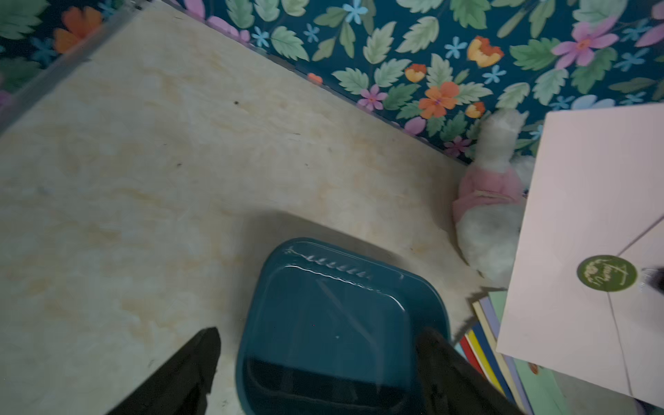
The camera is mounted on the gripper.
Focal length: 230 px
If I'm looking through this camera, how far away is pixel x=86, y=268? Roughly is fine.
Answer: Roughly 23 cm
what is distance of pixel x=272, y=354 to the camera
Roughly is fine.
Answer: Roughly 26 cm
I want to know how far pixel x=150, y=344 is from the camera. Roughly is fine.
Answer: Roughly 23 cm
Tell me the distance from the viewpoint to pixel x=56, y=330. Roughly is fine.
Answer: Roughly 21 cm
